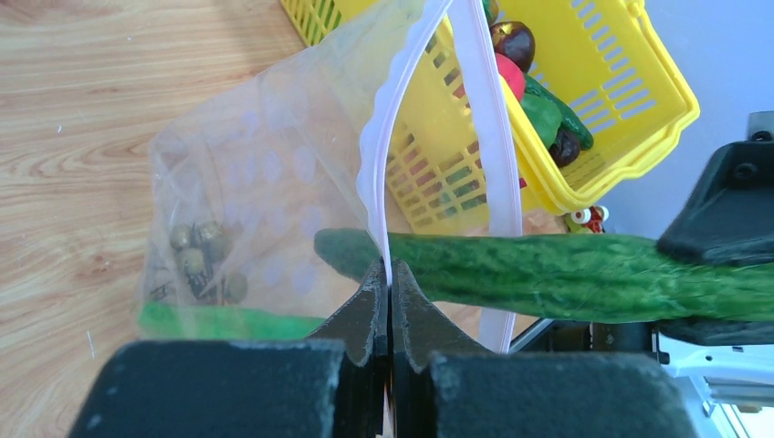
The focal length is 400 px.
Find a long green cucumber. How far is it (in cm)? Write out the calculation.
Position in the image: (581, 277)
Endpoints: (581, 234), (581, 319)
Size in pixels = 319 - 234 = 85 px
Real size: about 2.8 cm
Depth = focal length * real size / size in pixels = 400 * 2.8 / 85 = 13.2 cm
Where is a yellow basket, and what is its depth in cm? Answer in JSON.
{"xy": [603, 66], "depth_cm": 50.1}
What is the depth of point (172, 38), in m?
0.438
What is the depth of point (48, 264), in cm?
32.7
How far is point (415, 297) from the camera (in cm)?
10.6
